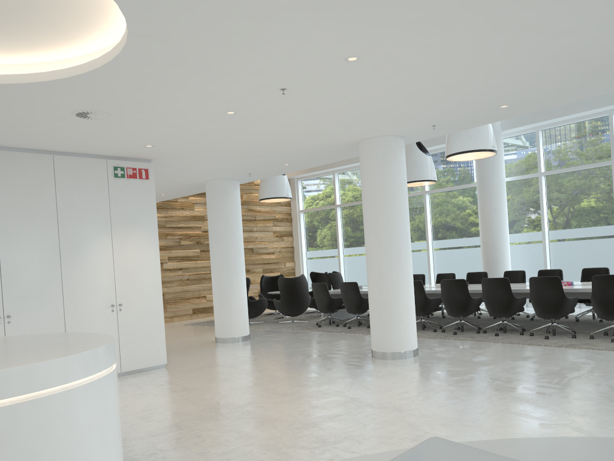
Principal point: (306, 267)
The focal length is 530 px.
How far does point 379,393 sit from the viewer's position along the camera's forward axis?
5.60 meters

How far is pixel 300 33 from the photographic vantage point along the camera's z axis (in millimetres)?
3898

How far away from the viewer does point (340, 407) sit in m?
5.17

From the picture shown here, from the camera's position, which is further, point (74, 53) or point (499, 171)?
point (499, 171)

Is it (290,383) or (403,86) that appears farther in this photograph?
(290,383)

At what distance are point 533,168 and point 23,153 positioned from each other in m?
11.1

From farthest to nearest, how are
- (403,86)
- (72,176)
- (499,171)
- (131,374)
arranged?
(499,171) > (131,374) > (72,176) > (403,86)

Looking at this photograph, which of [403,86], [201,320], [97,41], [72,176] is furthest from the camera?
[201,320]

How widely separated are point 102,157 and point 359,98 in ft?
12.7

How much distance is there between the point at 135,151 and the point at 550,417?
19.6 ft

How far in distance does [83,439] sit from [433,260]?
1295cm

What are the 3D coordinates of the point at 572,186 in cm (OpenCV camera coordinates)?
(616, -187, 1232)

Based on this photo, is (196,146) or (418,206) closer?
(196,146)

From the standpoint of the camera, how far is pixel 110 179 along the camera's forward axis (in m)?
7.47

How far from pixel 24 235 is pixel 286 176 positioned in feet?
26.0

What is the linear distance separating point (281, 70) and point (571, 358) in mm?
5001

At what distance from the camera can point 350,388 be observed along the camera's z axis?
5.91 metres

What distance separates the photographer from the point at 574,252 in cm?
1236

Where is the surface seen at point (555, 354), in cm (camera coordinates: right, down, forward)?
(328, 115, 701)

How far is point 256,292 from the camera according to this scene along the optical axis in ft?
55.5

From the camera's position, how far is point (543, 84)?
5521 millimetres

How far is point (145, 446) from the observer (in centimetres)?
437

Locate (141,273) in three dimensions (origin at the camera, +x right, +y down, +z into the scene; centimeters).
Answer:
(-241, 9, 772)
